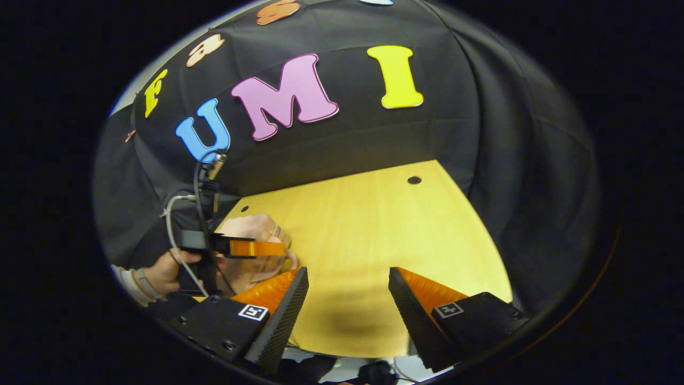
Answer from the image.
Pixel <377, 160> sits 670 millimetres from the camera.
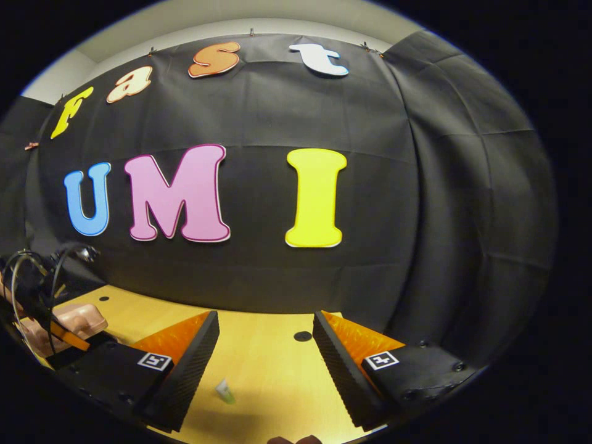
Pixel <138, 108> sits 413 millimetres from the camera.
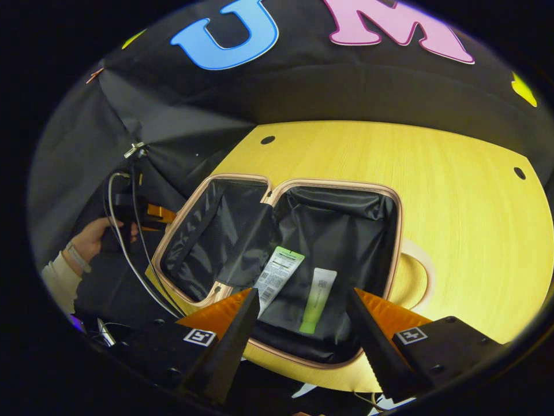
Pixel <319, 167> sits 443 millimetres from the camera.
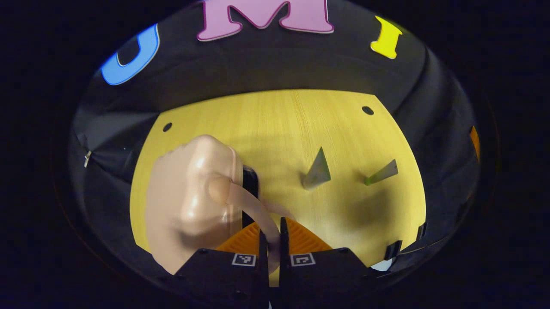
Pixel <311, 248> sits 77 millimetres from the camera.
